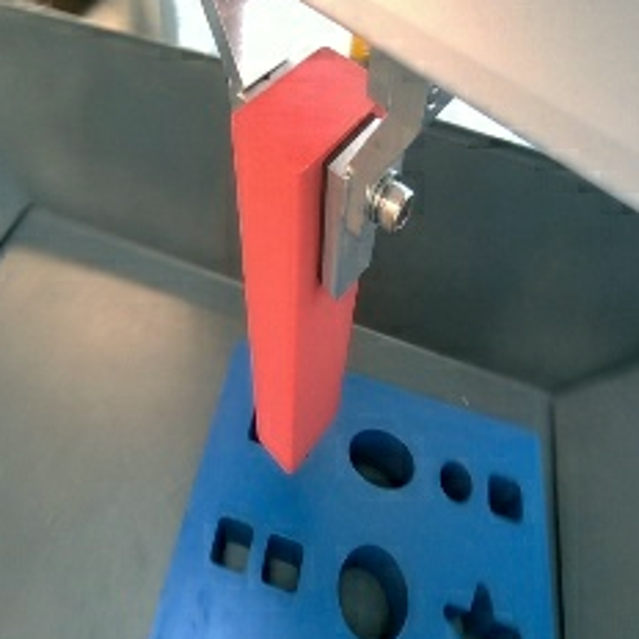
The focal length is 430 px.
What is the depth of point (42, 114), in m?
0.382
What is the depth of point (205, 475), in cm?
28.6
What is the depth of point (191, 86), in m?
0.330
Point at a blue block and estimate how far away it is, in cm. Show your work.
Pixel: (439, 557)
Endpoints: (188, 512), (543, 512)
Size in pixels = 543 - 188 = 355 px
Real size: about 23.3 cm
Depth = focal length * real size / size in pixels = 430 * 23.3 / 355 = 28.2 cm
